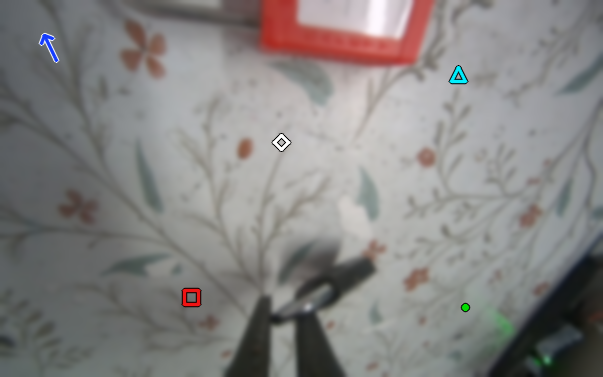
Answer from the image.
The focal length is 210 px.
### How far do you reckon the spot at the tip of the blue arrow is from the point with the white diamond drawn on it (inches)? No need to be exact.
Approximately 3 inches.

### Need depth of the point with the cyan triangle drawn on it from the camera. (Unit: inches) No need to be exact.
Approximately 3 inches.

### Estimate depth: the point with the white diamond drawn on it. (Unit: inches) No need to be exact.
Approximately 3 inches.

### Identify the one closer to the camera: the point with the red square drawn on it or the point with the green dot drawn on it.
The point with the red square drawn on it.

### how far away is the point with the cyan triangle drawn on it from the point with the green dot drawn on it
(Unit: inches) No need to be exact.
Approximately 7 inches.

